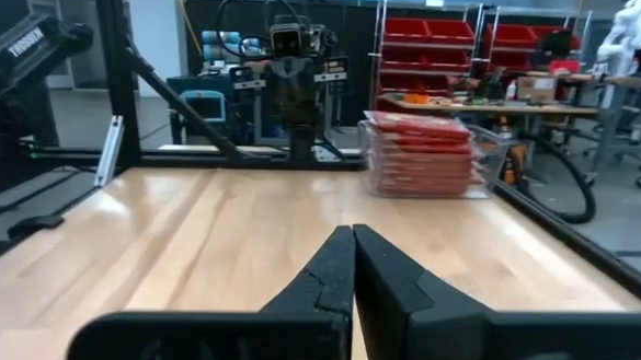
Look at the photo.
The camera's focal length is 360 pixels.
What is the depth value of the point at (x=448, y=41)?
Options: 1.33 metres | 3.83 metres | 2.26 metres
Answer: 3.83 metres
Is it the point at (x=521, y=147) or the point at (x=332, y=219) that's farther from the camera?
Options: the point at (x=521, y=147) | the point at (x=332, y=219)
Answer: the point at (x=521, y=147)
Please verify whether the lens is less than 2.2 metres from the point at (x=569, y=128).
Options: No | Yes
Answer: No
